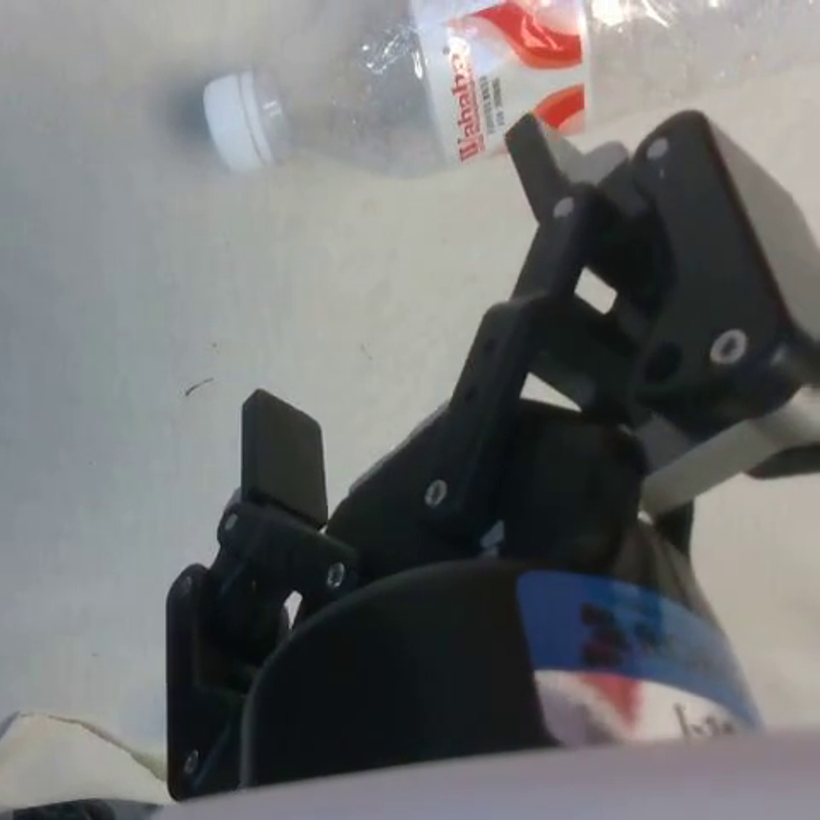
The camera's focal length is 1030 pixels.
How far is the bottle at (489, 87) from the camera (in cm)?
33.0
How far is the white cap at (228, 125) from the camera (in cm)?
34.3
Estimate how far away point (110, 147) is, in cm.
39.8
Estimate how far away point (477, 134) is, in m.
0.335
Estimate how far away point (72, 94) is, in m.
0.384
